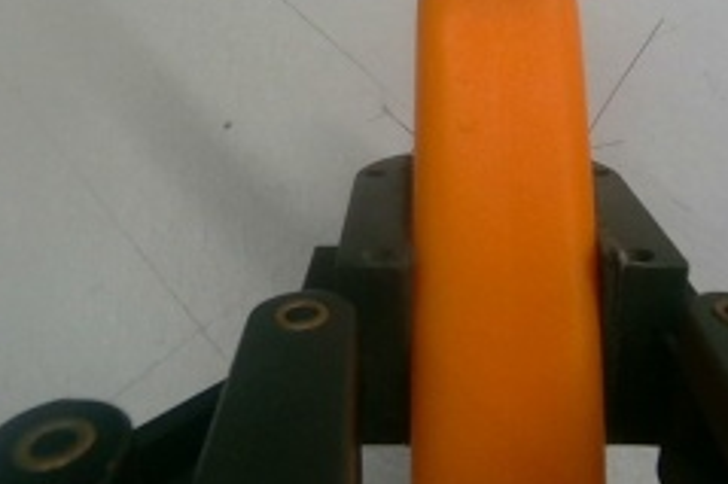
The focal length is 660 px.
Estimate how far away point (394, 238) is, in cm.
8.5
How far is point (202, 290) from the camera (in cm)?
18.6
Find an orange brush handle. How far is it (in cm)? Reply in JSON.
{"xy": [507, 439], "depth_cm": 7.4}
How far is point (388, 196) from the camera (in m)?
0.096
